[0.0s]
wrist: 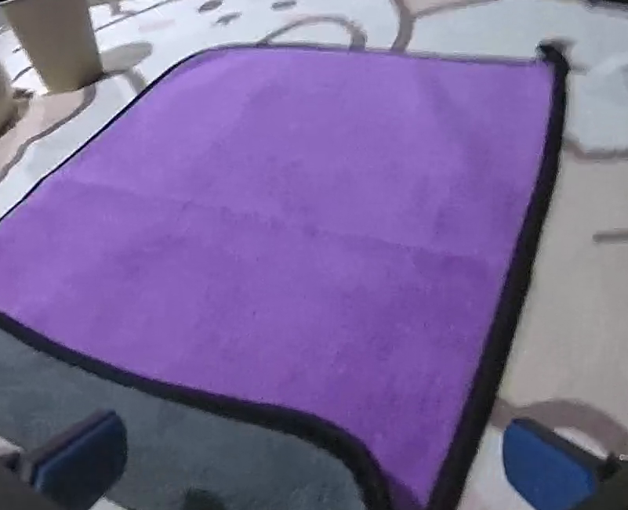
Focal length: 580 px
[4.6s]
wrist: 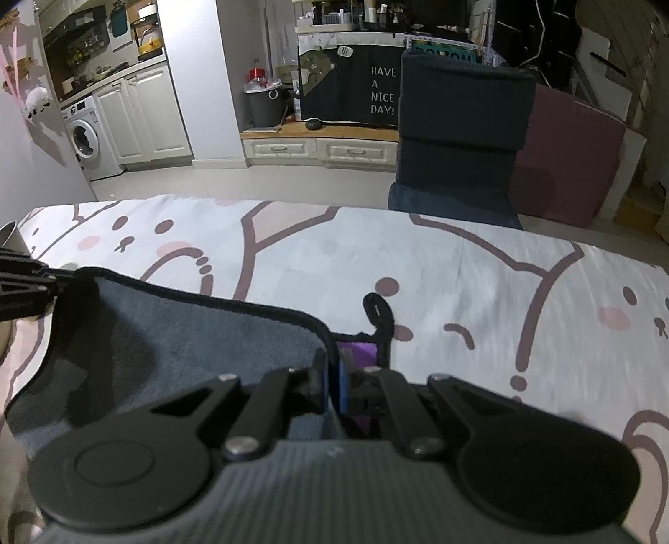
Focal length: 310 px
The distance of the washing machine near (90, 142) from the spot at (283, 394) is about 121.6 inches.
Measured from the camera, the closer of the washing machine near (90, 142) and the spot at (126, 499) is the spot at (126, 499).
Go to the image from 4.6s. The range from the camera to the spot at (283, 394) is 3.2 inches.
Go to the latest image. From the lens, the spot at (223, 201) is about 13.6 inches away.
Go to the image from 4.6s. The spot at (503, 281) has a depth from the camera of 9.7 inches.
